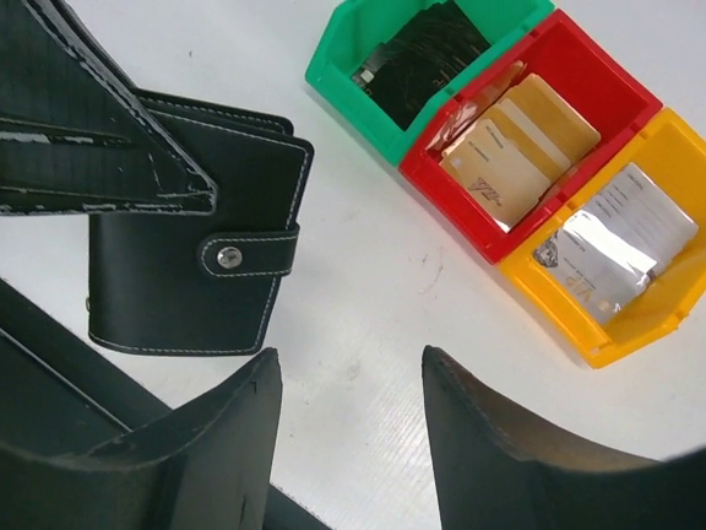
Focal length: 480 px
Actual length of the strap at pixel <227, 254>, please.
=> Approximately 4 cm.
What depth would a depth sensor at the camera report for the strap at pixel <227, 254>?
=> Approximately 20 cm.
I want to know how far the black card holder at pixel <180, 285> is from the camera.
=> Approximately 20 cm.
